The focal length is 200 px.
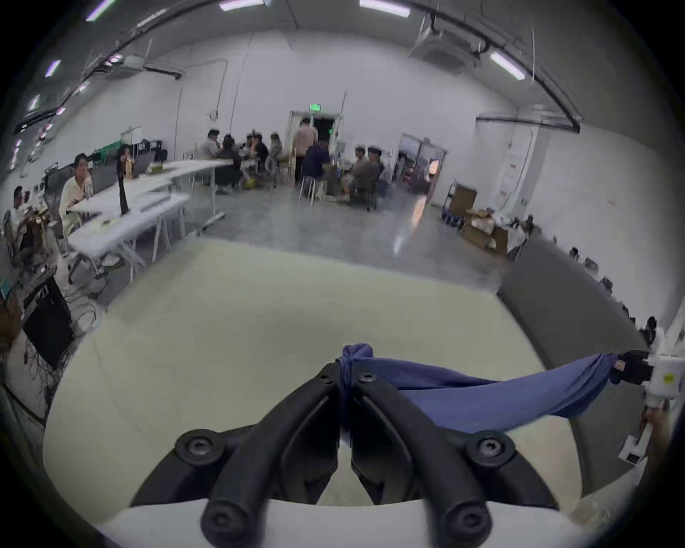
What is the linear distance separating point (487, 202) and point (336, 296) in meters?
8.142

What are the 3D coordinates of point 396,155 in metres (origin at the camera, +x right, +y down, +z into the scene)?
(1.678, -3.711, 5.516)

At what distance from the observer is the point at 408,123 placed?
16.103 feet

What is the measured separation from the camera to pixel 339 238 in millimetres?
2425

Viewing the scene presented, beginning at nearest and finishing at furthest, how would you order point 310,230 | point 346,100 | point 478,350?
point 478,350, point 310,230, point 346,100

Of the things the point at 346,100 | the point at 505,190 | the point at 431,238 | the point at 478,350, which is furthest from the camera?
the point at 505,190

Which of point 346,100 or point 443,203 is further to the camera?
point 443,203

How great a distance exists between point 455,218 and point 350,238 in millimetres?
3730

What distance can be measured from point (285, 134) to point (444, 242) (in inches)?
215.12

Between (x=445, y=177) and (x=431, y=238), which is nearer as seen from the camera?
(x=431, y=238)

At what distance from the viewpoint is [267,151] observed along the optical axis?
3414 millimetres

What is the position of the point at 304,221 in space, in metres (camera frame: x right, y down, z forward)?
(-0.517, -0.716, 2.662)

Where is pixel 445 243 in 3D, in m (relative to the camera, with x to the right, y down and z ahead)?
(1.850, -0.566, 3.332)

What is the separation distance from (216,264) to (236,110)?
6.987m

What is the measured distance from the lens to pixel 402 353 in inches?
24.18

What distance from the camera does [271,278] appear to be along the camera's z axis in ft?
2.574

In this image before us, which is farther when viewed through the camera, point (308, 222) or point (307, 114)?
point (307, 114)

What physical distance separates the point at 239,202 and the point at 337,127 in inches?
163.58

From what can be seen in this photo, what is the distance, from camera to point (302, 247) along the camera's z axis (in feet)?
6.751

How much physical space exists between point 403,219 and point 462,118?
4.861 meters

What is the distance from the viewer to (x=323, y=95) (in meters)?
4.458

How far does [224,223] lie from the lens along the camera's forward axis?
215.2 centimetres

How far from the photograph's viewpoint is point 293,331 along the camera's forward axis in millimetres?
603
